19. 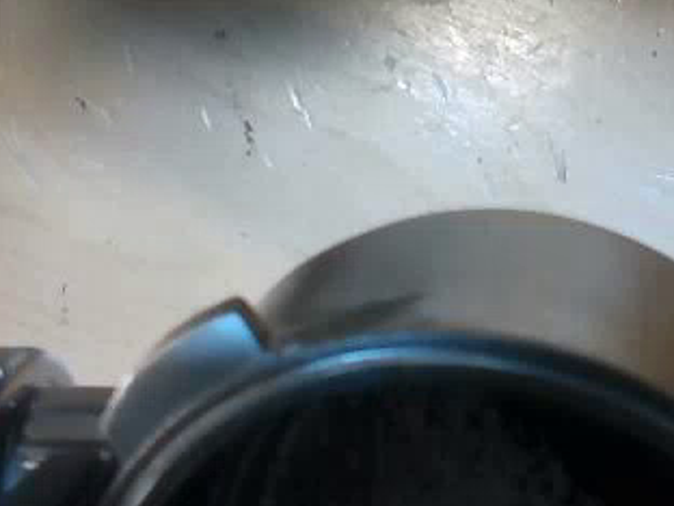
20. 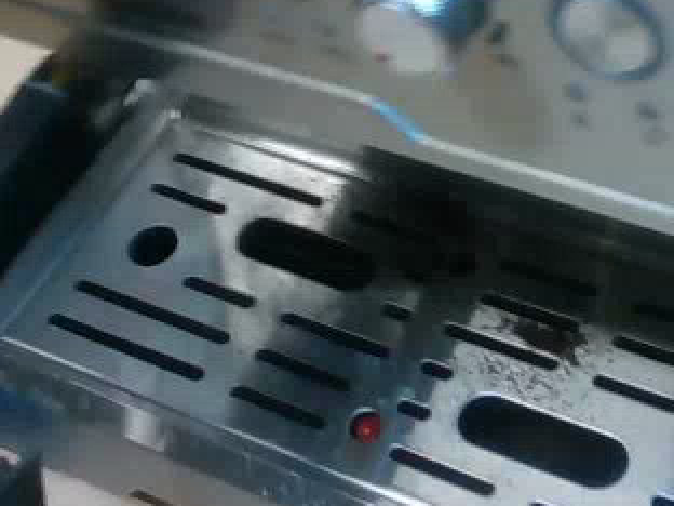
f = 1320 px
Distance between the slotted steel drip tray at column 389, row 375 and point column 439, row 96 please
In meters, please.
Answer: Estimated: 0.209 metres.
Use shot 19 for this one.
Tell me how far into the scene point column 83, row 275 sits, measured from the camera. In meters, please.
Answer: That's 0.320 metres.
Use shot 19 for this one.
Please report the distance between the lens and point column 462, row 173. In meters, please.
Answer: Approximately 0.271 metres.
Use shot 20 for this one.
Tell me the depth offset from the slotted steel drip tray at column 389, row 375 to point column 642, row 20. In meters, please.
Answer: That's about -0.237 metres.
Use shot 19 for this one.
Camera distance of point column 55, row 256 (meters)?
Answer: Approximately 0.322 metres.
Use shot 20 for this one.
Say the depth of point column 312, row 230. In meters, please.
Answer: About 0.483 metres.
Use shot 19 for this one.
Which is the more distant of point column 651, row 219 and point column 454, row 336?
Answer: Point column 651, row 219 is farther.
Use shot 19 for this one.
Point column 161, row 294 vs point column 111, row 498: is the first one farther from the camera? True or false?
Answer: True.
